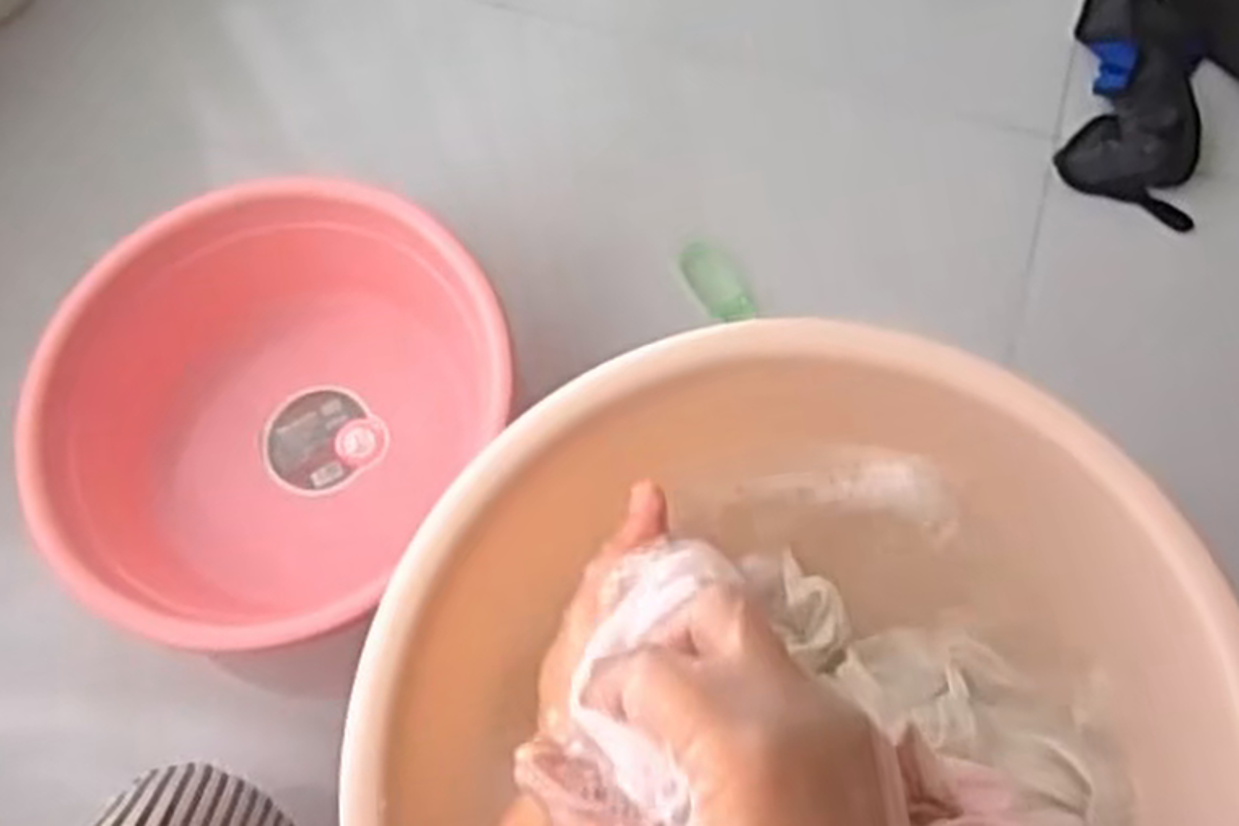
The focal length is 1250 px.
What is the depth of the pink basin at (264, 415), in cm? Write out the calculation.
Opposite edges: (15, 412), (512, 409)
Real size ≈ 33.1 cm
Size in the image = sqrt((512 - 15)^2 + (412 - 409)^2) = 497 px
Distance from the camera = focal length * real size / size in the image = 1250 * 33.1 / 497 = 83.2 cm
